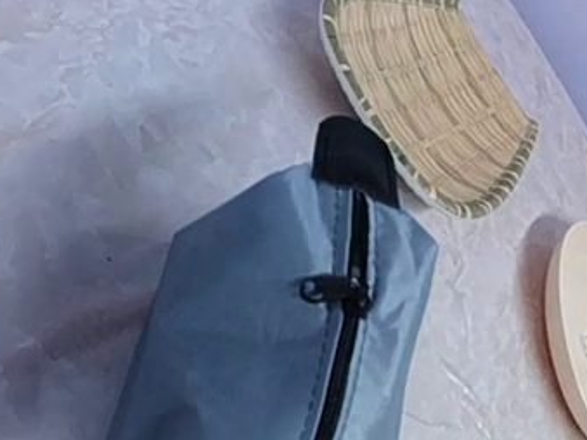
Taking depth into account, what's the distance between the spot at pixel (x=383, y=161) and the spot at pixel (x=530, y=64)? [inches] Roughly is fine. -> around 18 in
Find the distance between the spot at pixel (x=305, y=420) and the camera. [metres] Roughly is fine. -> around 0.15 m
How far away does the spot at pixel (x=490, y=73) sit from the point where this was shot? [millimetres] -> around 463 mm
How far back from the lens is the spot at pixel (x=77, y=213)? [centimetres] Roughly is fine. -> around 23 cm
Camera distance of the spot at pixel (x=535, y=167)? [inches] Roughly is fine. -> around 20 in
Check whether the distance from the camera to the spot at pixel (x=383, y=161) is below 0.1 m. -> nope
